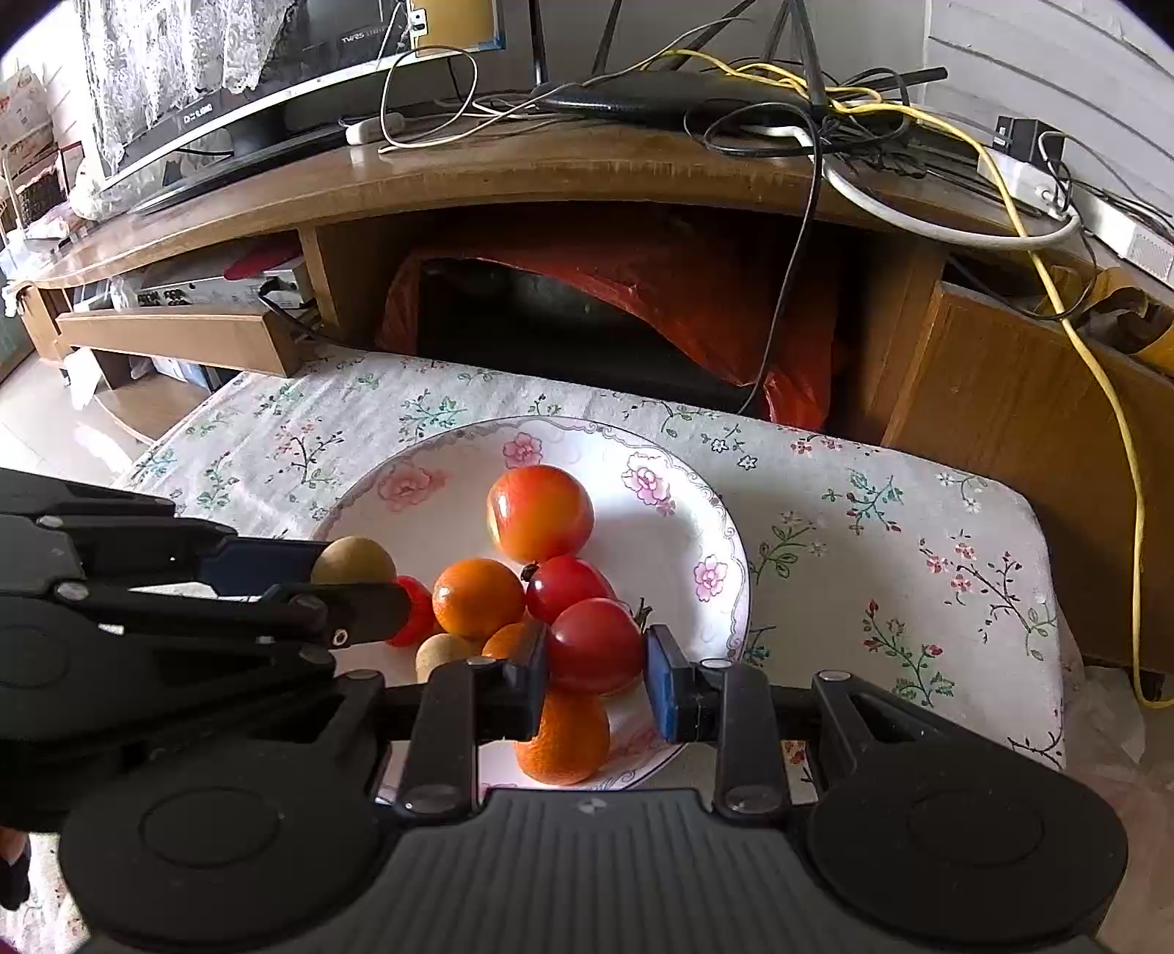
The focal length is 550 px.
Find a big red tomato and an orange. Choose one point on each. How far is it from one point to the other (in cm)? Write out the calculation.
Big red tomato: pixel (540, 511), depth ≈ 20.5 cm
Orange: pixel (478, 597), depth ≈ 18.9 cm
Difference in the image plane ≈ 3.7 cm
Depth difference = 20.5 - 18.9 = 1.6 cm
Straight-line distance = √(difference in the image plane² + depth difference²) = √(3.7² + 1.6²) = 4.0 cm
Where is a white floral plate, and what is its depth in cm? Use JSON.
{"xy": [666, 541], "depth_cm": 22.2}
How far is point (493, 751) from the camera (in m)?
0.17
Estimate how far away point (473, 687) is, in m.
0.09
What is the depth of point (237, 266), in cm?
37.9
